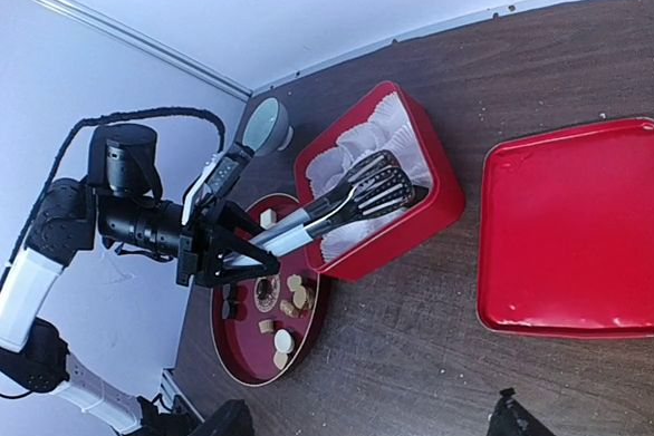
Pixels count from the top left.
[request] Should a person facing the camera turn right to look at the red lid?
[reply] no
[request] If I pad the canvas so the red lid ends up centred, which side needs no padding, right or left?
[reply] left
